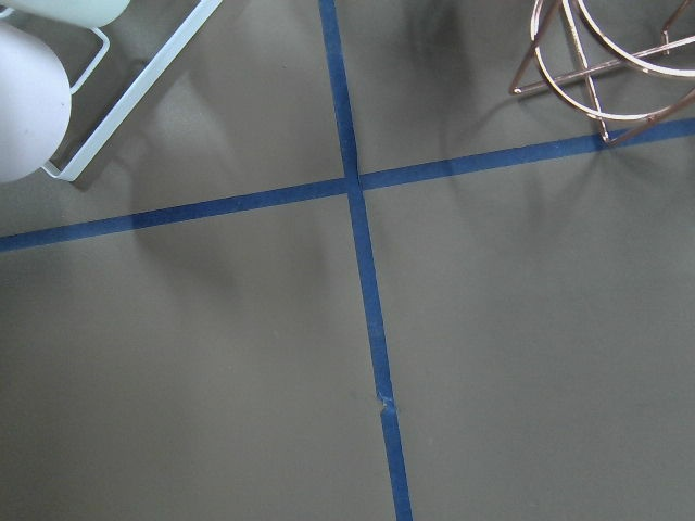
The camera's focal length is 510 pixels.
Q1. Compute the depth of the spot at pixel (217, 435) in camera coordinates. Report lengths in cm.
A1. 31.9 centimetres

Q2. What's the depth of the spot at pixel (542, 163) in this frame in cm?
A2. 29.3 centimetres

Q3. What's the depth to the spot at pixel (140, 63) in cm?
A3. 32.3 centimetres

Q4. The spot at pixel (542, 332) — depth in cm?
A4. 29.4 centimetres

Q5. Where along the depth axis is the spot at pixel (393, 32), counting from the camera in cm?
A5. 30.3 centimetres

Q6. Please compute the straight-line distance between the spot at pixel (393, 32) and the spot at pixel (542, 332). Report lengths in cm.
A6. 19.9 centimetres

